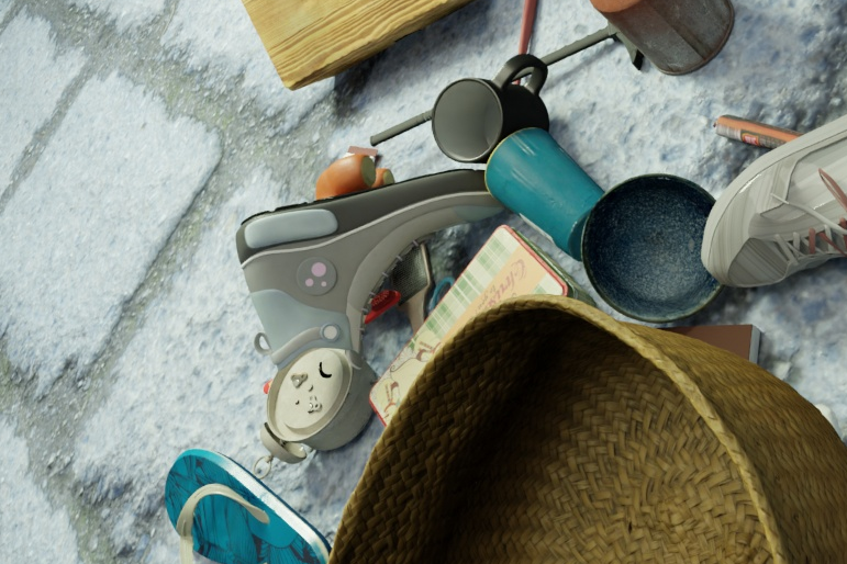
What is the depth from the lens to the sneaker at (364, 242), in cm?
93.2
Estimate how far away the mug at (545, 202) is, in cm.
87.9
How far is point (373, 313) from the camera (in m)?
1.018
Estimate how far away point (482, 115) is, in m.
0.901
